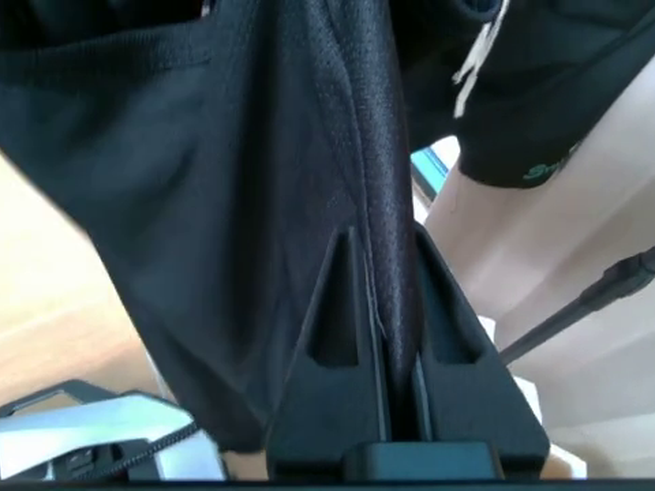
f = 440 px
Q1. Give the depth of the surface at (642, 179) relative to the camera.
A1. 64.3 cm.

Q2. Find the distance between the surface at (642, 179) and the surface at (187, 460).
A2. 87.6 cm.

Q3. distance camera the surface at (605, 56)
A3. 50.8 cm.

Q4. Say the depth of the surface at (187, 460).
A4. 77.5 cm.

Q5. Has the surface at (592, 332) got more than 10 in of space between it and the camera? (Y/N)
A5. Y.

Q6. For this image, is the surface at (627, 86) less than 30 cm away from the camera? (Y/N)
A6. N.

